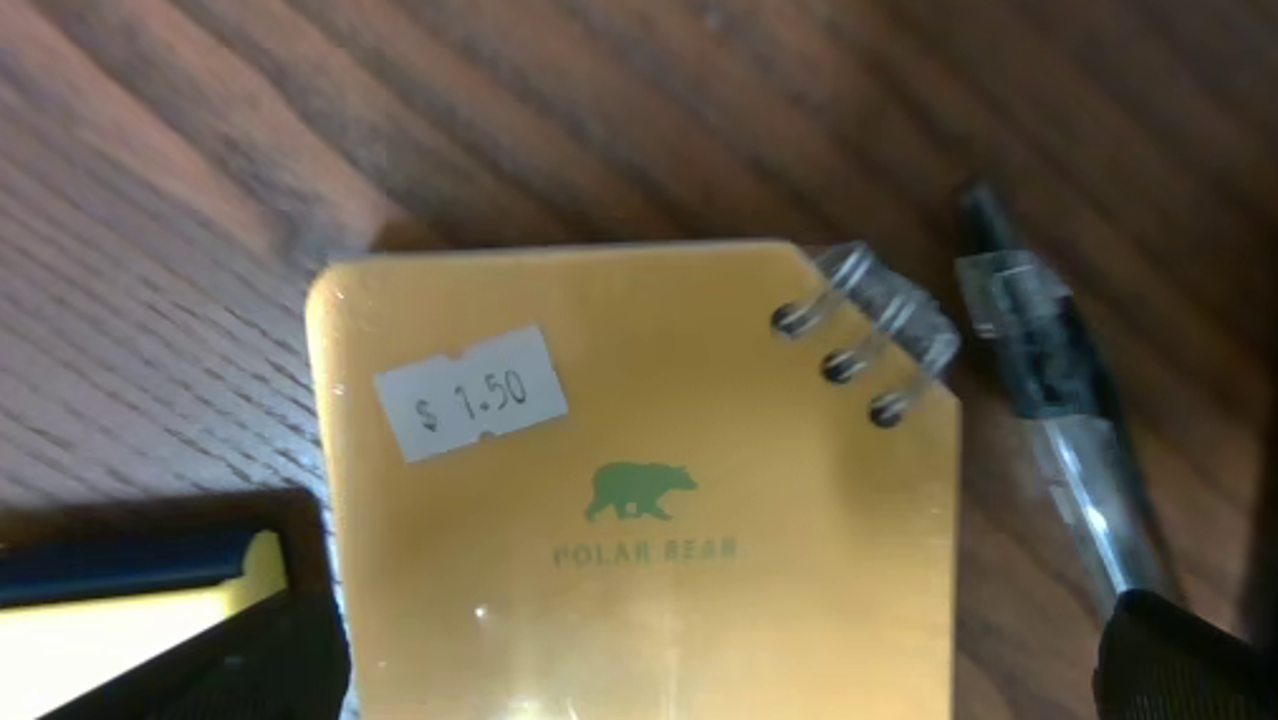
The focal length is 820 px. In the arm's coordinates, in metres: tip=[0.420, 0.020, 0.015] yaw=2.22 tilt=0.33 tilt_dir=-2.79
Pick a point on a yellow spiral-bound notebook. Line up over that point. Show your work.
Yellow spiral-bound notebook: at (645, 509)
Spot straight below the gripper: (699, 587)
Gap right in the image ~ -0.007 m
Gap up in the image ~ 0.010 m
Image right, in the arm's axes = (cos(yaw), sin(yaw)) = (cos(2.22), sin(2.22)) = (-0.605, 0.797)
Image up, in the arm's axes = (-sin(yaw), cos(yaw)) = (-0.797, -0.605)
Move = gap right * image right + gap up * image up = -0.007 * (-0.605, 0.797) + 0.010 * (-0.797, -0.605) = (-0.004, -0.012) m
New position = tip + move = (0.420, 0.020) + (-0.004, -0.012) = (0.416, 0.008) m
Distance to move = sqrt((-0.004)**2 + (-0.012)**2) = 0.013 m
Lined up already (within 0.02 m)? 0.013 < 0.02, so yes
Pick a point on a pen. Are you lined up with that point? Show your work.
Pen: at (1016, 294)
Spot straight below the gripper: (699, 587)
Gap right in the image ~ 0.043 m
Gap up in the image ~ 0.038 m
Image right, in the arm's axes = (cos(yaw), sin(yaw)) = (cos(2.22), sin(2.22)) = (-0.605, 0.797)
Image up, in the arm's axes = (-sin(yaw), cos(yaw)) = (-0.797, -0.605)
Move = gap right * image right + gap up * image up = 0.043 * (-0.605, 0.797) + 0.038 * (-0.797, -0.605) = (-0.056, 0.011) m
New position = tip + move = (0.420, 0.020) + (-0.056, 0.011) = (0.364, 0.031) m
Distance to move = sqrt((-0.056)**2 + 0.011**2) = 0.057 m
Lined up (within 0.02 m)? 0.057 >= 0.02, so no
